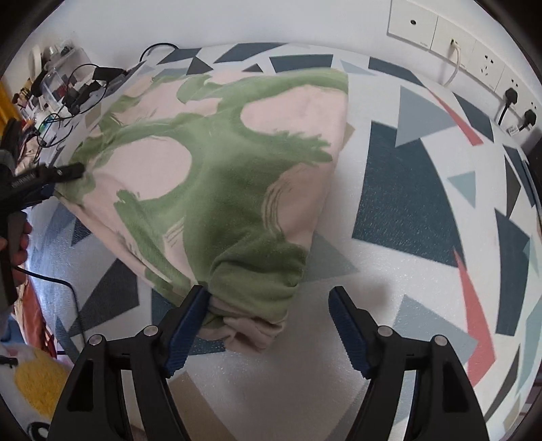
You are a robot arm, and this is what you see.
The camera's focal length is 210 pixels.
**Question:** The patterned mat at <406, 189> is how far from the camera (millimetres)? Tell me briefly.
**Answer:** Maybe 141 mm.

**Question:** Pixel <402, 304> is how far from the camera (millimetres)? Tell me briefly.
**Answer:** Maybe 112 mm.

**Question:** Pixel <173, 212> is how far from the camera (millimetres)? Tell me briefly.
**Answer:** Maybe 119 mm.

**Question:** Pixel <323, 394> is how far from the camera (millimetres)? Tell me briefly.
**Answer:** Maybe 97 mm.

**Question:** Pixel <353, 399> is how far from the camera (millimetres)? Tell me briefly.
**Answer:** Maybe 93 mm.

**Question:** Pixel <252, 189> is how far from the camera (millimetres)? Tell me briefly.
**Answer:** Maybe 113 mm.

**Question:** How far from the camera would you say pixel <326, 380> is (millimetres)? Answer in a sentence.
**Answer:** Its depth is about 101 mm.

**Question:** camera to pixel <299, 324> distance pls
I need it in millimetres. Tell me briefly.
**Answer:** Looks like 117 mm.

